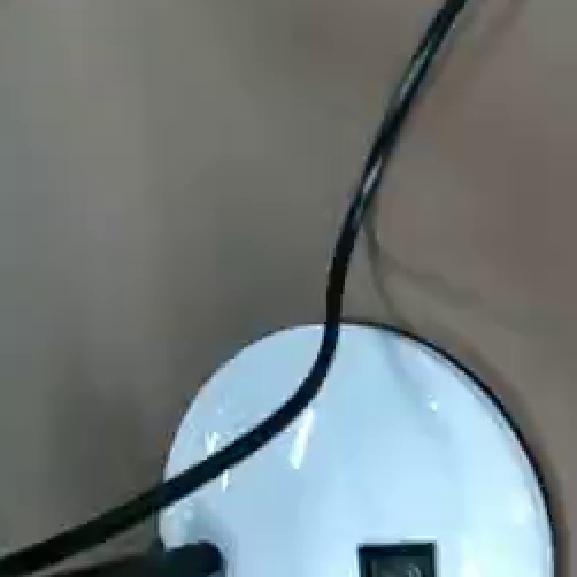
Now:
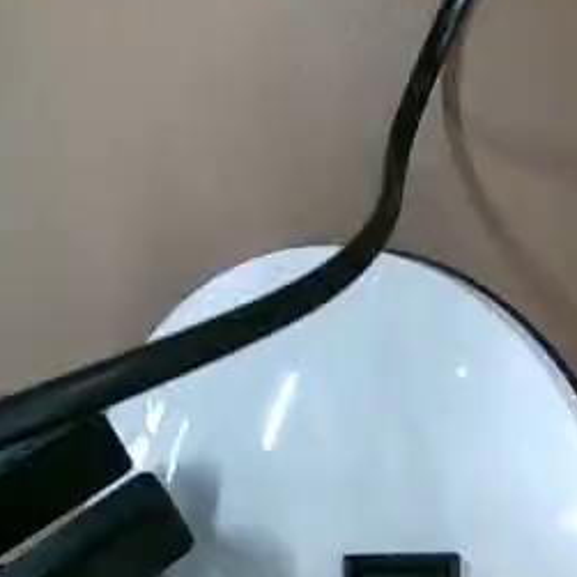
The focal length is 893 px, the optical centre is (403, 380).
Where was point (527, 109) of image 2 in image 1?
[421, 251]
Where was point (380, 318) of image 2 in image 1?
[329, 393]
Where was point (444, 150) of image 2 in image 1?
[368, 275]
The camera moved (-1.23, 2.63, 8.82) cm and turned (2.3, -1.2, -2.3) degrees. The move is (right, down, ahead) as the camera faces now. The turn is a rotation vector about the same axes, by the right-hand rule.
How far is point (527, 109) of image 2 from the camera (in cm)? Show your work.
In image 1: (421, 251)
Lens distortion: small
Without the rotation = (421, 251) rotated by (-2.3, 1.2, 2.3) degrees = (444, 289)
Shift in y = 289 - 109 = 180 px
Pixels from centre = 289 - 380 = -91 px
Depth = (focal length * move down - pixels from centre * move ahead) / shift = (893 * 2.63 - (-91) * 8.82) / 180 = (2348.59 - (-802.62)) / 180 = 3151.21 / 180 = 17.5 cm
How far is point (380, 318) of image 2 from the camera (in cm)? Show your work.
In image 1: (329, 393)
Lens distortion: small
Without the rotation = (329, 393) rotated by (-2.3, 1.2, 2.3) degrees = (347, 426)
Shift in y = 426 - 318 = 108 px
Pixels from centre = 426 - 380 = 46 px
Depth = (focal length * move down - pixels from centre * move ahead) / shift = (893 * 2.63 - 46 * 8.82) / 108 = (2348.59 - 405.72) / 108 = 1942.87 / 108 = 18.0 cm
